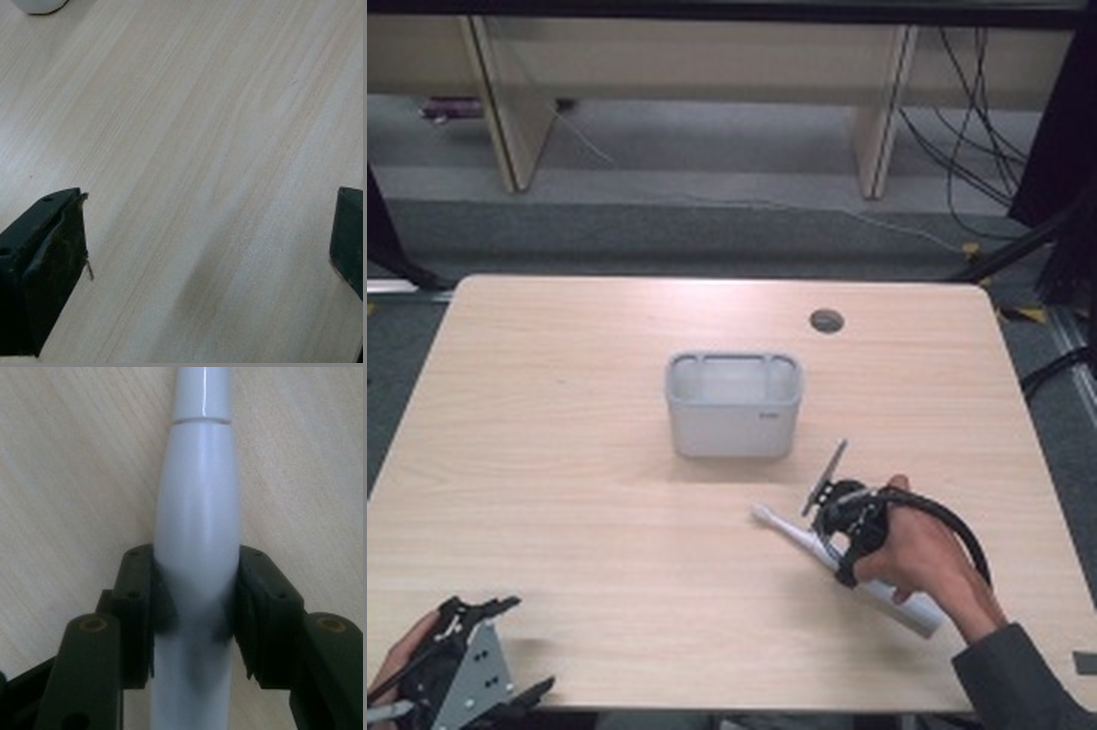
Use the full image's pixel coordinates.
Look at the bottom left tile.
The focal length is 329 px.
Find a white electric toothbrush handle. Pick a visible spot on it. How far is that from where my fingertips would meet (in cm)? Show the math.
Where the fingertips would meet: pixel (187, 573), depth ~ 11.2 cm
White electric toothbrush handle: pixel (197, 541), depth ~ 7.9 cm
Ahead = object depth - fingertip depth = 7.9 - 11.2 = -3.3 cm
Right of the fingertips ~ 0.0 cm
Down from the fingertips ~ -1.0 cm
Total distance = sqrt(ahead**2 + right**2 + down**2) = sqrt((-3.3)**2 + 0.0**2 + (-1.0)**2) = 3.4 cm
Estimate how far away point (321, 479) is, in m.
0.104
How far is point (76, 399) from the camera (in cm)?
9.8
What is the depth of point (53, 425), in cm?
9.9
